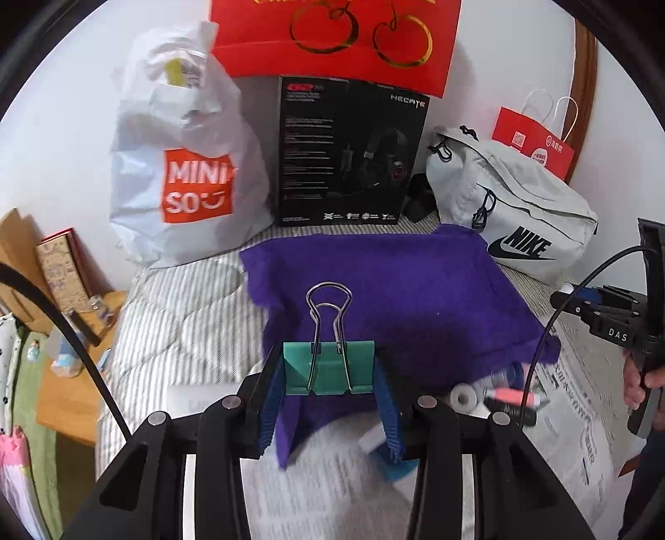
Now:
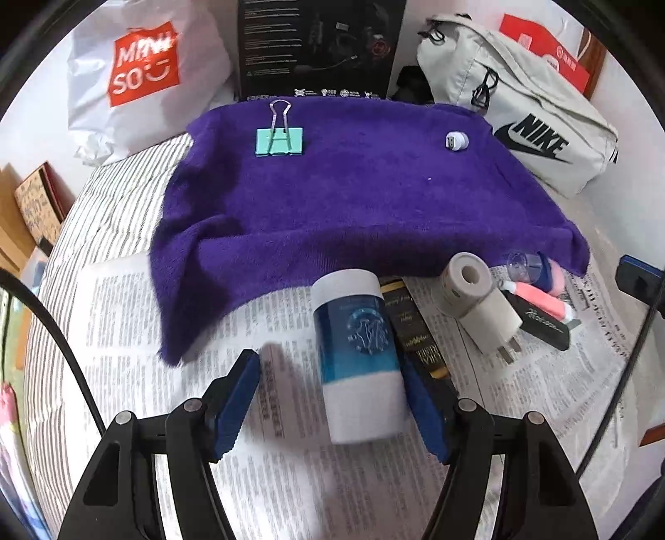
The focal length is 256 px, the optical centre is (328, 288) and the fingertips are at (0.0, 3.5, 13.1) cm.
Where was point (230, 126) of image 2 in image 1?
[281, 263]
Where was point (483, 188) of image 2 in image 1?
[479, 312]
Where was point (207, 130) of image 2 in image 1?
[264, 272]
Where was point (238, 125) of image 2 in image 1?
[287, 262]
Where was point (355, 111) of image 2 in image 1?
[380, 247]
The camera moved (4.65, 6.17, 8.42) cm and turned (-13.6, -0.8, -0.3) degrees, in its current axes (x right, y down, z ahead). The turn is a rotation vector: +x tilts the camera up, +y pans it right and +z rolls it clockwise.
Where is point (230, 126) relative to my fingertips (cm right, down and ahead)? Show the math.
Match in image 1: (281, 263)
Lens distortion: too large to triangulate
Depth ≈ 20.2 cm
Right of the camera ≈ -9.7 cm
Down from the camera ≈ -16.0 cm
From the fingertips = (right, down, depth) − fingertips = (-9.7, -16.0, 20.2) − (0.0, 3.5, 13.1) = (-9.7, -19.5, 7.1) cm
Between the fingers? no
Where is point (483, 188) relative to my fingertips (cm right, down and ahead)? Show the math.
Match in image 1: (479, 312)
Lens distortion: too large to triangulate
Depth ≈ 21.4 cm
Right of the camera ≈ 16.1 cm
Down from the camera ≈ -10.3 cm
From the fingertips = (right, down, depth) − fingertips = (16.1, -10.3, 21.4) − (0.0, 3.5, 13.1) = (16.1, -13.8, 8.3) cm
Between the fingers? no
